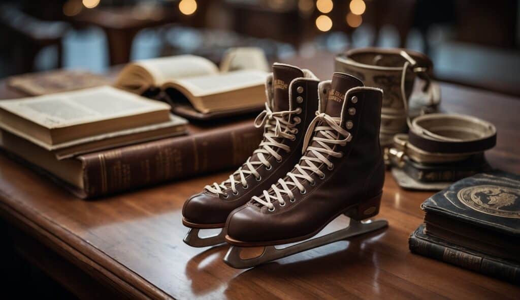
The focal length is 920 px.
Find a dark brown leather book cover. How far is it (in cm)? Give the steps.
Location: (169, 158)
Opposite edges: (85, 177), (261, 137)
Size in pixels = √((261 − 85)² + (177 − 137)²) = 180 px
True size ≈ 30.2 cm
Distance = focal length × true size ÷ size in pixels = 920 × 30.2 ÷ 180 = 154.4 cm
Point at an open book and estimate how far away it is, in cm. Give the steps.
Location: (196, 83)
Opposite edges: (120, 72), (263, 91)
Size in pixels = √((263 − 120)² + (91 − 72)²) = 144 px
True size ≈ 27.8 cm
Distance = focal length × true size ÷ size in pixels = 920 × 27.8 ÷ 144 = 177.6 cm
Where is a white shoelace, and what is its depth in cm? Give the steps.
Location: (319, 158)
Opposite edges: (268, 208), (340, 119)
Size in pixels = √((340 − 268)² + (208 − 119)²) = 114 px
True size ≈ 15.7 cm
Distance = focal length × true size ÷ size in pixels = 920 × 15.7 ÷ 114 = 126.7 cm
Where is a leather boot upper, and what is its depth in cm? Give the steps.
Location: (331, 176)
Opposite edges: (264, 241), (381, 91)
Size in pixels = √((381 − 264)² + (241 − 91)²) = 190 px
True size ≈ 26.0 cm
Distance = focal length × true size ÷ size in pixels = 920 × 26.0 ÷ 190 = 125.9 cm
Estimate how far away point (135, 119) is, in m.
1.551
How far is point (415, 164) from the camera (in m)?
1.544
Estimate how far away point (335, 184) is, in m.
1.262
